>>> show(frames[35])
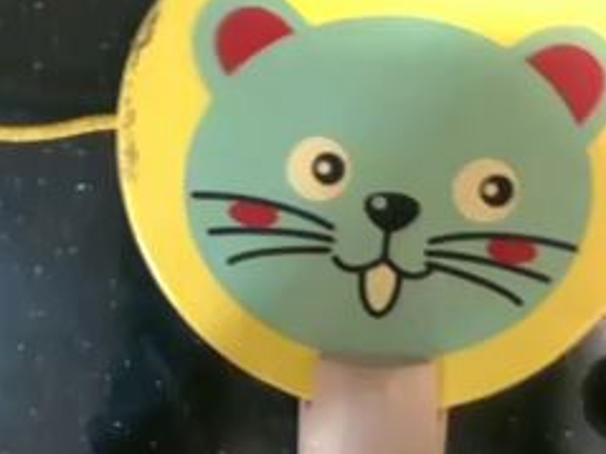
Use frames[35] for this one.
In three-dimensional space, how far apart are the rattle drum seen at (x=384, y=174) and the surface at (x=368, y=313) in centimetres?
1.2 centimetres
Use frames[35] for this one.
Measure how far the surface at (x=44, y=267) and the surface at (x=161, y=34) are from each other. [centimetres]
3.0 centimetres
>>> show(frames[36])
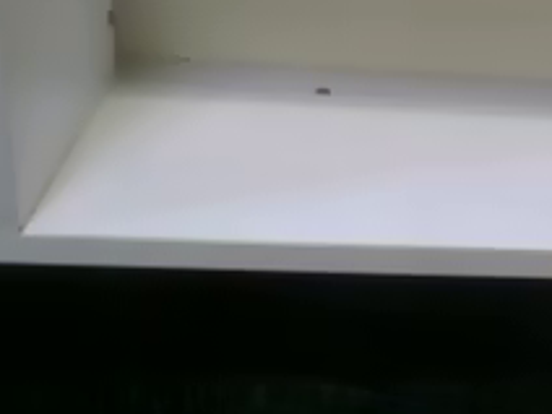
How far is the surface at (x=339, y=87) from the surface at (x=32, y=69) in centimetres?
18.6 centimetres
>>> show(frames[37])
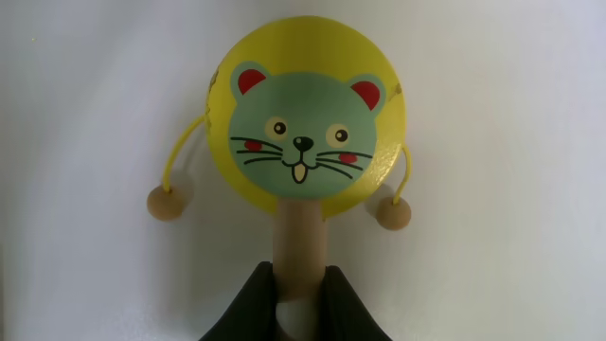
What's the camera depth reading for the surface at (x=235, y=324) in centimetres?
6.6 centimetres
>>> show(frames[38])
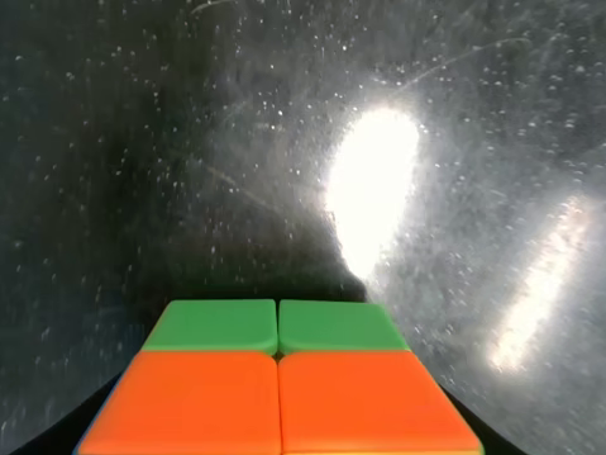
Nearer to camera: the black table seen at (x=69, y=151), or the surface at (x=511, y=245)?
The black table seen at (x=69, y=151)
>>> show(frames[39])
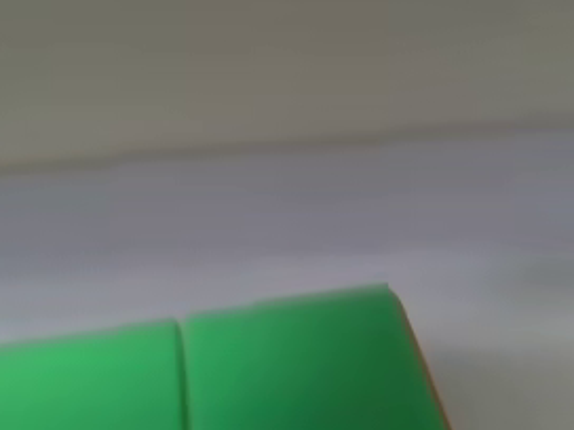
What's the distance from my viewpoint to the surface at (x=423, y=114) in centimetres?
18.9 centimetres
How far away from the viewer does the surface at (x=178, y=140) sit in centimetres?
18.8 centimetres
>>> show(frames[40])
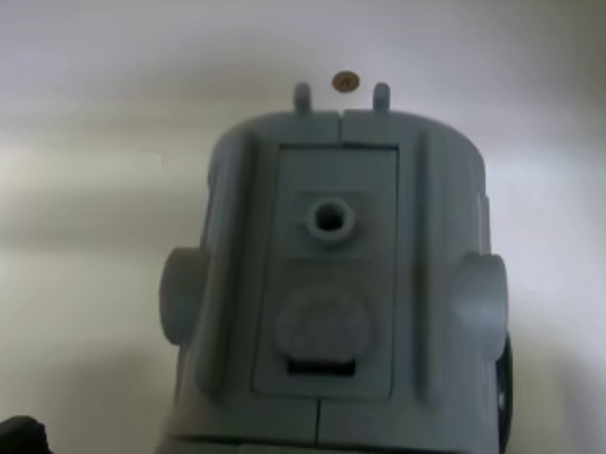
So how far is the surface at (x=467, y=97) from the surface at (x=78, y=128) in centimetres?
10.9 centimetres
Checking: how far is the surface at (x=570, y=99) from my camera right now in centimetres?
17.1 centimetres
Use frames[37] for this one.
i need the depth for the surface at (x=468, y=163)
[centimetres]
12.3 centimetres
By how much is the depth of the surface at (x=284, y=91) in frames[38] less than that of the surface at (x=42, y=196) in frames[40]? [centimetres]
7.5 centimetres
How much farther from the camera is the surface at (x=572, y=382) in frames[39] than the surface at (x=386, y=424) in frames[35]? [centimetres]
6.1 centimetres
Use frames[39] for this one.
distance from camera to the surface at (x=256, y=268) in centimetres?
15.7 centimetres
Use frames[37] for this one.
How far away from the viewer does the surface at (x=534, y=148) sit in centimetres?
12.4 centimetres
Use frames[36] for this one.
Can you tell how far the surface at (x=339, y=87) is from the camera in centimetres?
46.8 centimetres
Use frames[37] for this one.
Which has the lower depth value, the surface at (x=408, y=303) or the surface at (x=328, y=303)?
The surface at (x=328, y=303)
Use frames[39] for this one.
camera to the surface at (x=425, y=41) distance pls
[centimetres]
17.3 centimetres
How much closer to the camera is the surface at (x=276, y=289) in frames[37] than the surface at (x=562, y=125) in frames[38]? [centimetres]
2.4 centimetres
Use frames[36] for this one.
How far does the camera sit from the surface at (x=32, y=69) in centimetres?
33.0 centimetres
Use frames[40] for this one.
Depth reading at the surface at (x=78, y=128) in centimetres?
18.1 centimetres
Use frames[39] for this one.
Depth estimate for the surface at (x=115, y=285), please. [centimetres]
15.5 centimetres
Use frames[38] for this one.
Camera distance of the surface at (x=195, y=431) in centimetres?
5.7 centimetres
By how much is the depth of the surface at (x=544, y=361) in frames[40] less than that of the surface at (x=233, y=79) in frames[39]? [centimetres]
3.9 centimetres
